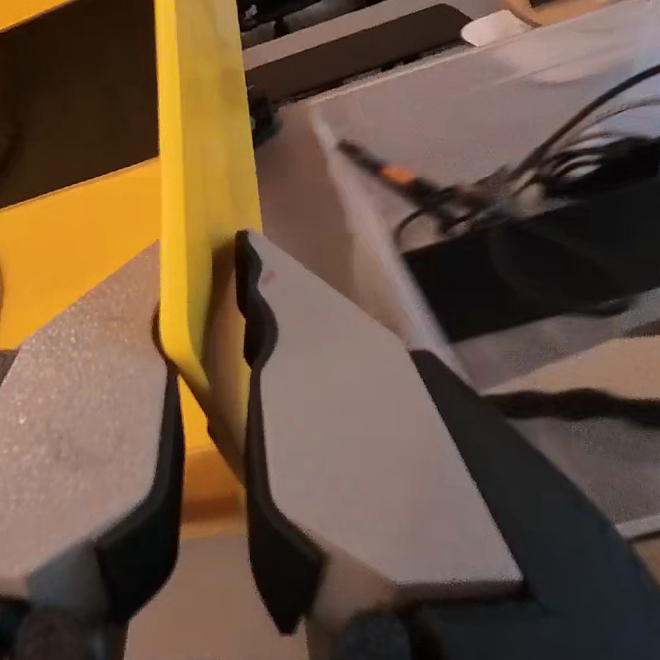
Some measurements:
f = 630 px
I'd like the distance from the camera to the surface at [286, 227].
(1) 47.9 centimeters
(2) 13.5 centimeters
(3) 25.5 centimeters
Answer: (1) 47.9 centimeters
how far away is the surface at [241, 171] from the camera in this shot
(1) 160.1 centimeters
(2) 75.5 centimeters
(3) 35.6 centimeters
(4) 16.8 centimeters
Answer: (4) 16.8 centimeters
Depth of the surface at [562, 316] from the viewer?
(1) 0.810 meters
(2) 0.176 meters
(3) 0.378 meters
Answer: (3) 0.378 meters
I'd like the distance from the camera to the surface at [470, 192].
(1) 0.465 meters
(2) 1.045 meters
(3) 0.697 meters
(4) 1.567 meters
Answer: (1) 0.465 meters
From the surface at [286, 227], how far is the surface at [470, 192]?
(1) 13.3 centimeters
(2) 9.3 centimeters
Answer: (1) 13.3 centimeters
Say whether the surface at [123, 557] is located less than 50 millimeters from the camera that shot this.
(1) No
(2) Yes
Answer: (1) No
